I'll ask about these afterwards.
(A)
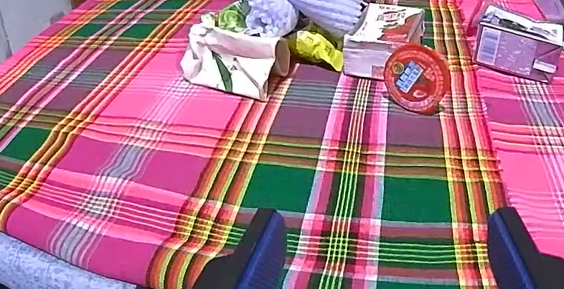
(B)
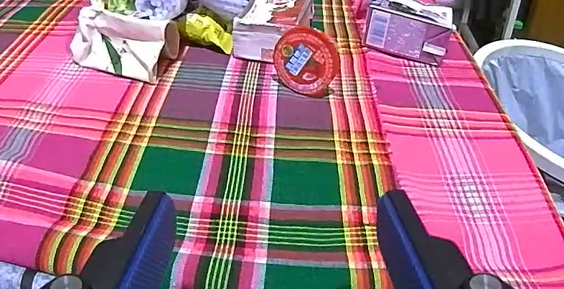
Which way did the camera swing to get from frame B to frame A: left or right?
left
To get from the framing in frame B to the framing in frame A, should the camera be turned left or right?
left
